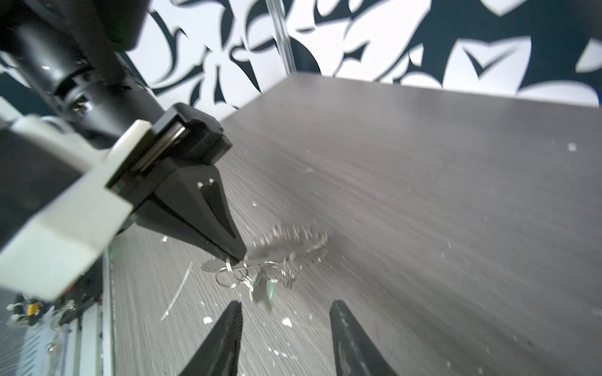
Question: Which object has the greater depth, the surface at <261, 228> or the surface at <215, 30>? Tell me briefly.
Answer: the surface at <215, 30>

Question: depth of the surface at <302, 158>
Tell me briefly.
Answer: About 43.0cm.

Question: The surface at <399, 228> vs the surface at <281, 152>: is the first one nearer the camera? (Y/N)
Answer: Y

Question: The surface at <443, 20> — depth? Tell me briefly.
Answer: About 41.5cm from the camera.

